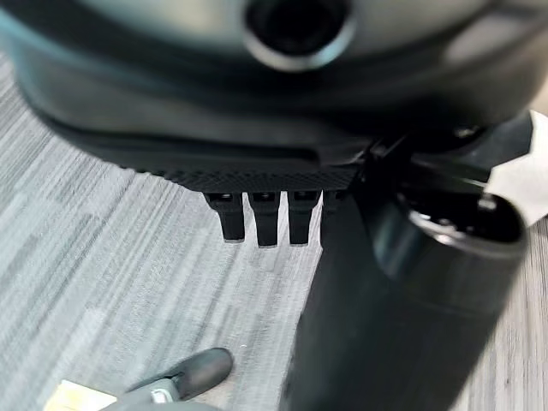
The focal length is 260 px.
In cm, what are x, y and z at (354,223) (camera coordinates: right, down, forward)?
(1.7, 0.2, 6.6)

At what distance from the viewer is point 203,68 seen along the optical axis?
0.048m

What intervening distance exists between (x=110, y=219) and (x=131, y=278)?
0.475 ft

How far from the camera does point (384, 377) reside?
68 mm

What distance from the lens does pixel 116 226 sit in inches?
23.06

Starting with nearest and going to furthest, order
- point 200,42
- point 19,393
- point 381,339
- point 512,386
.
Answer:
point 200,42 → point 381,339 → point 19,393 → point 512,386

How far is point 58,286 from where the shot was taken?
54.0 centimetres

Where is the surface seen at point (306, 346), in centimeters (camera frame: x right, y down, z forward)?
(0.7, 4.4, 8.8)

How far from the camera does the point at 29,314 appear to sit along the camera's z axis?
1.698ft

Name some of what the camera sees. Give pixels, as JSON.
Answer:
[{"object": "white cushion", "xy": [524, 180]}]

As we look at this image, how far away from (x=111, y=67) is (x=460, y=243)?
74 mm

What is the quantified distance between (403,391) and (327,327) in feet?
0.082

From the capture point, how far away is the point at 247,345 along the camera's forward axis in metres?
0.554

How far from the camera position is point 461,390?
0.072 metres

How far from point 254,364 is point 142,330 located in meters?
0.242

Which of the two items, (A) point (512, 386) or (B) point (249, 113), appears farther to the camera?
(A) point (512, 386)

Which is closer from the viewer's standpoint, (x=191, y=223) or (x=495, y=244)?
(x=495, y=244)

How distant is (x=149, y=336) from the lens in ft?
1.754
